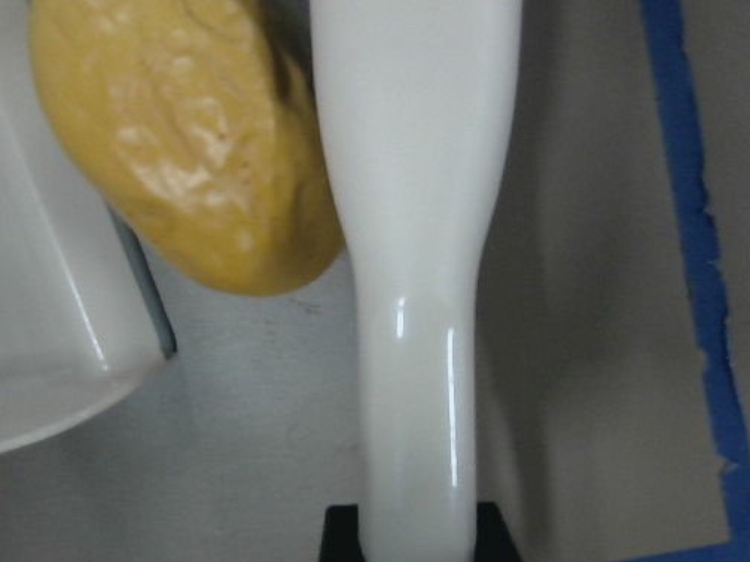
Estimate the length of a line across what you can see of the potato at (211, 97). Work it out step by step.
Real size ≈ 5.2 cm
Opposite edges: (85, 175), (288, 51)
Size in pixels = √((288 − 85)² + (175 − 51)²) = 238 px
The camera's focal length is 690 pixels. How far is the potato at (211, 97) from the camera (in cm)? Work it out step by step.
Depth = focal length × real size / size in pixels = 690 × 5.2 / 238 = 15.1 cm
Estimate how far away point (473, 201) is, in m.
0.128
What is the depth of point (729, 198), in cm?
18.6
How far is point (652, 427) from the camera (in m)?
0.201
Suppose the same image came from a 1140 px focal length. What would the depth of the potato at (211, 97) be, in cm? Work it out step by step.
Depth = focal length × real size / size in pixels = 1140 × 5.2 / 238 = 24.9 cm
